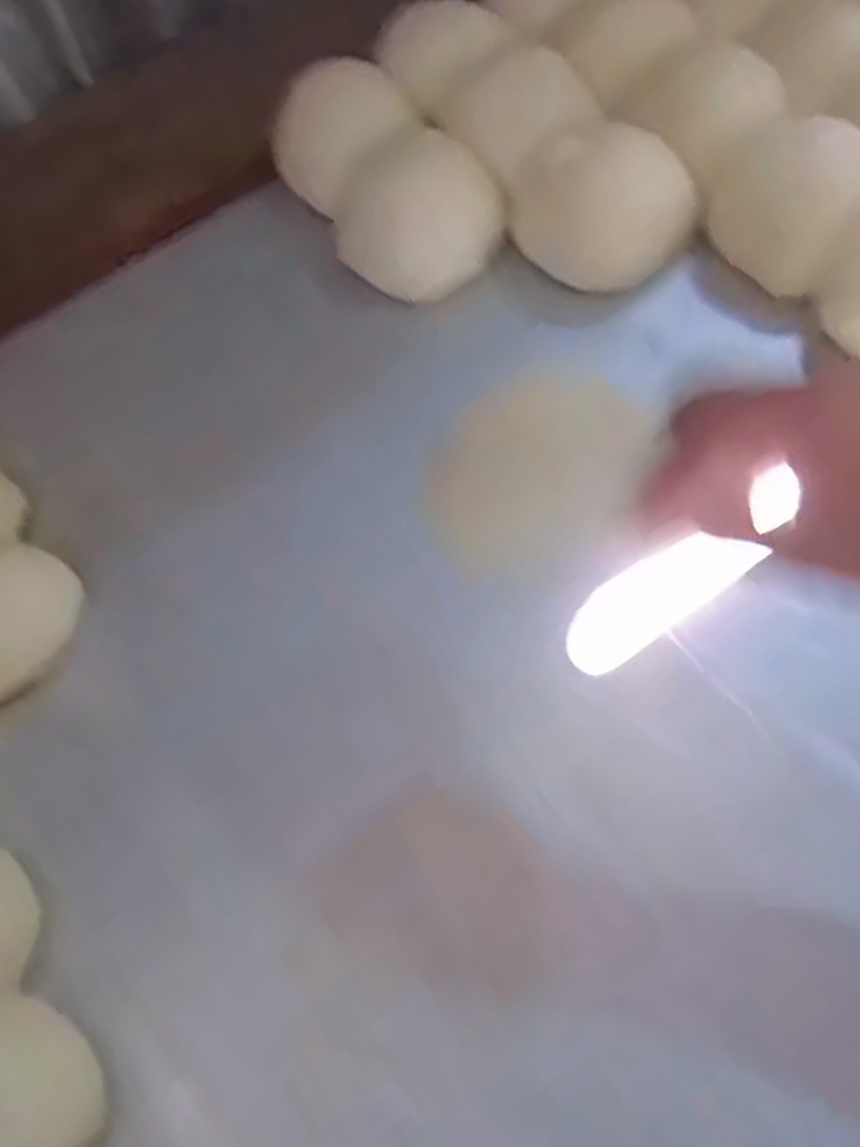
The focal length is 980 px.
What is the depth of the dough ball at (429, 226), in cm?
71.5
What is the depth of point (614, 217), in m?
0.637
